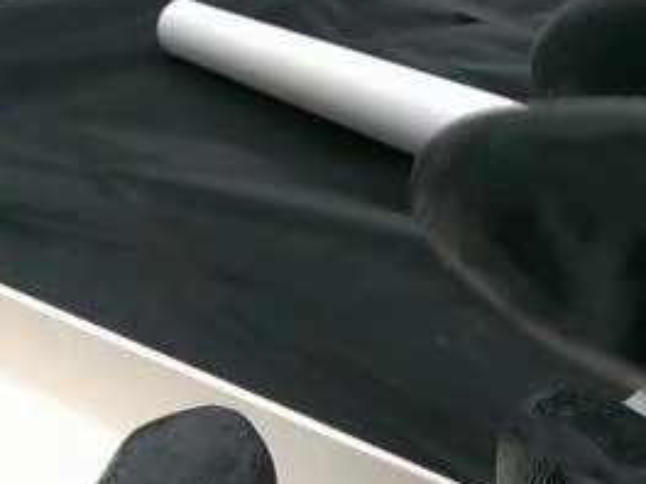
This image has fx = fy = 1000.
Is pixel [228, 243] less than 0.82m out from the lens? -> yes
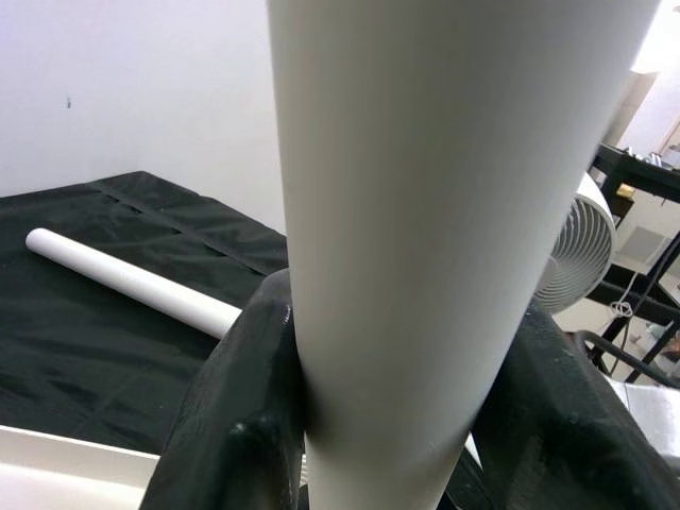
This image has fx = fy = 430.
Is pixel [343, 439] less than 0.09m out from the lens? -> yes
